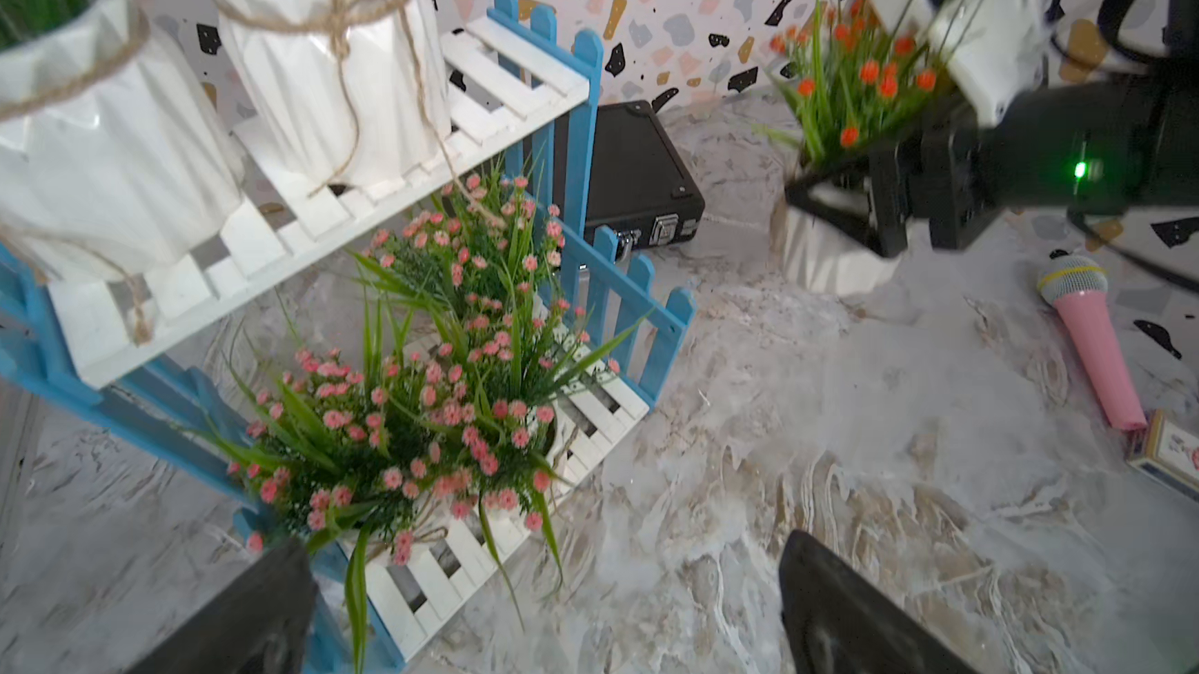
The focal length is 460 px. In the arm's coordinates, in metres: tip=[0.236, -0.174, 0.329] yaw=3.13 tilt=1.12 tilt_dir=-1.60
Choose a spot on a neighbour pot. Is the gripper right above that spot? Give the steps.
Neighbour pot: at (94, 164)
Going straight down, the gripper lands at: (528, 638)
Gap right in the picture: about -0.155 m
Gap up in the picture: about 0.113 m
Picture right, in the arm's axes = (cos(yaw), sin(yaw)) = (cos(3.13), sin(3.13)) = (-1.000, 0.012)
Picture up, in the arm's axes = (-sin(yaw), cos(yaw)) = (-0.012, -1.000)
Move = gap right * picture right + gap up * picture up = -0.155 * (-1.000, 0.012) + 0.113 * (-0.012, -1.000) = (0.154, -0.115) m
Target = tip + move = (0.236, -0.174) + (0.154, -0.115) = (0.390, -0.289) m
Distance to move = sqrt(0.154^2 + (-0.115)^2) = 0.192 m
Lined up (within 0.02 m)? 0.192 >= 0.02, so no
